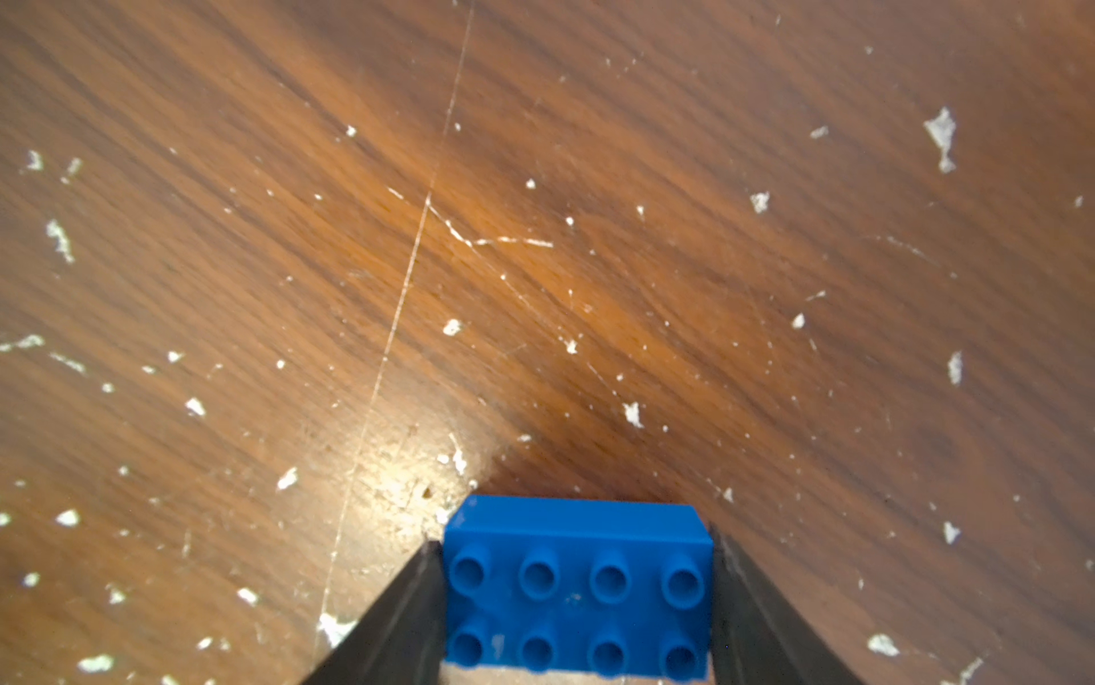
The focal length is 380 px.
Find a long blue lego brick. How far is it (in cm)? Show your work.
Location: (579, 581)
Endpoints: (446, 581), (711, 594)
Size in pixels = √((711 - 446)² + (594 - 581)²) = 265 px
Actual size ≈ 5.9 cm
Distance from the camera = focal length × actual size / size in pixels = 380 × 5.9 / 265 = 8.5 cm
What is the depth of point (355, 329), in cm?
10.7
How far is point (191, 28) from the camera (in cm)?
10.5
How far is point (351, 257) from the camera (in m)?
0.106
